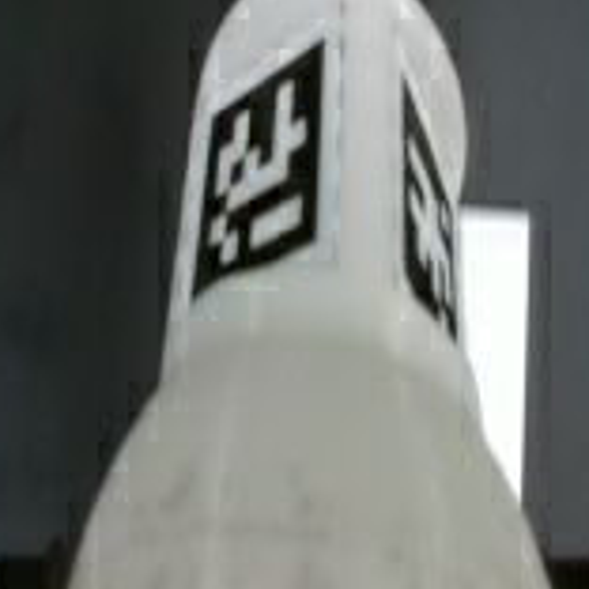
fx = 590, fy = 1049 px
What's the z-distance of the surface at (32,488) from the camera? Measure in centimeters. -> 18
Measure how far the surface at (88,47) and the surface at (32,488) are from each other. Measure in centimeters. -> 8
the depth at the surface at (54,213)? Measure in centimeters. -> 18
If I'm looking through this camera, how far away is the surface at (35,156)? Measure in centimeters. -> 18
